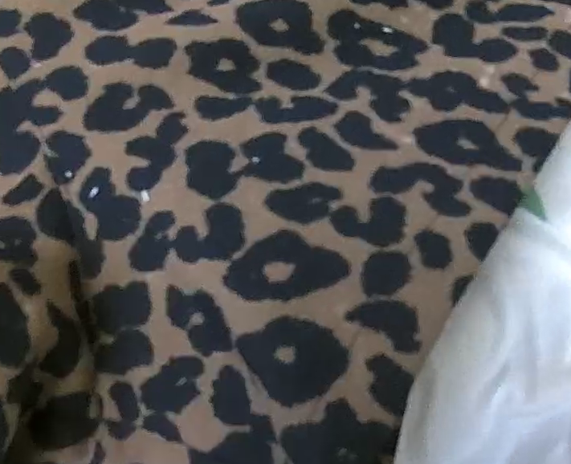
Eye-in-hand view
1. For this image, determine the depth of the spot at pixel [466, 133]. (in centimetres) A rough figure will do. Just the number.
20
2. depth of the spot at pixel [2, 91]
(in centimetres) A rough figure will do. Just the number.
19
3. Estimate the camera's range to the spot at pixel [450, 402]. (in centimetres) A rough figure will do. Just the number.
18
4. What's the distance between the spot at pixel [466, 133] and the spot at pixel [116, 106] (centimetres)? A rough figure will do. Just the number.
12
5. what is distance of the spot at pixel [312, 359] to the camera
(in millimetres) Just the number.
170
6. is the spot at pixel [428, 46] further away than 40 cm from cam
no
